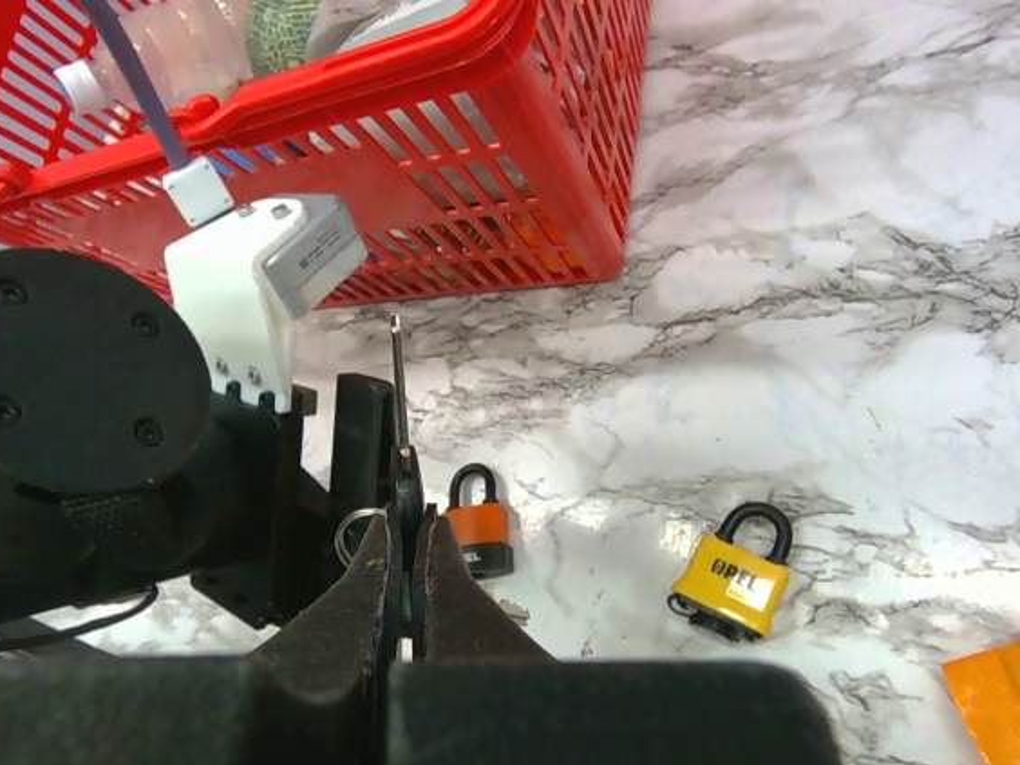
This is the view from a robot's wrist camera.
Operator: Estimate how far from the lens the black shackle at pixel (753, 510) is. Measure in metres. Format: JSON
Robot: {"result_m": 0.359}
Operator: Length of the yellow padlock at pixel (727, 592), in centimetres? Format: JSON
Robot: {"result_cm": 7.0}
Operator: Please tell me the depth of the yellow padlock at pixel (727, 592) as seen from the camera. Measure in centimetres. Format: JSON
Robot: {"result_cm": 34.0}
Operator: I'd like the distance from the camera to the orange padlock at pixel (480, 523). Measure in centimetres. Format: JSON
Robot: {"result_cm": 42.5}
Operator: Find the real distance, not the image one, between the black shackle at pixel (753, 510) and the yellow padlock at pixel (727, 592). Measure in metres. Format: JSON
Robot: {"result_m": 0.047}
